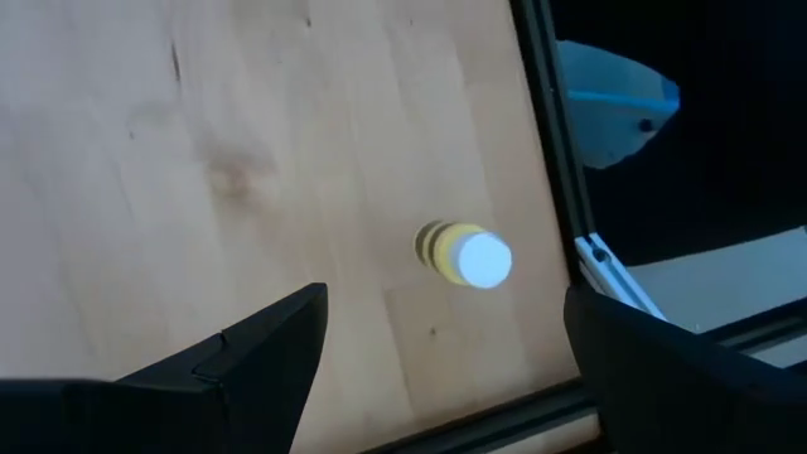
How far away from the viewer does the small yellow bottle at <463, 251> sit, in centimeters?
20 cm
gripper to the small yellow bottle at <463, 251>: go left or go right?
Right
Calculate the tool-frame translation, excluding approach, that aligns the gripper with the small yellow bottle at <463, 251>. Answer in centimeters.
Right 2 cm, down 2 cm
